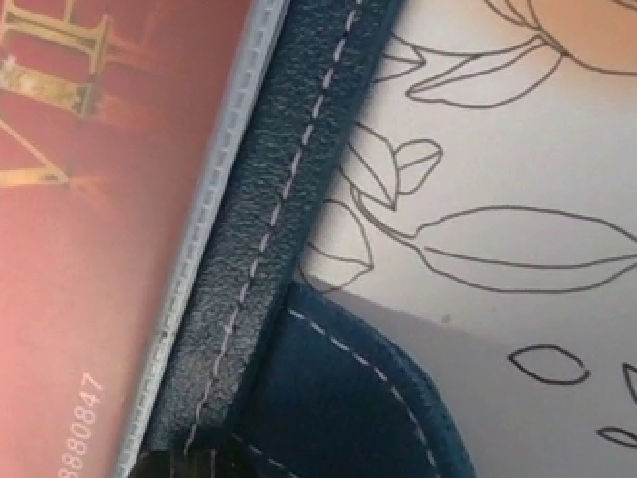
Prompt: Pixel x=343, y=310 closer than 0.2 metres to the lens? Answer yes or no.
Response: yes

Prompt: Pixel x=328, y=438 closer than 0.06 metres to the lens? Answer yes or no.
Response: no

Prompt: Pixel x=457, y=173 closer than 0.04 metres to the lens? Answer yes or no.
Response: no

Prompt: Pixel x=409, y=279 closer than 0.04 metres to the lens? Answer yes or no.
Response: no

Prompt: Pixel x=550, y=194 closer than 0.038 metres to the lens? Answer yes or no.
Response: no

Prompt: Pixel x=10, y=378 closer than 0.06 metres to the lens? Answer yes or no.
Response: no

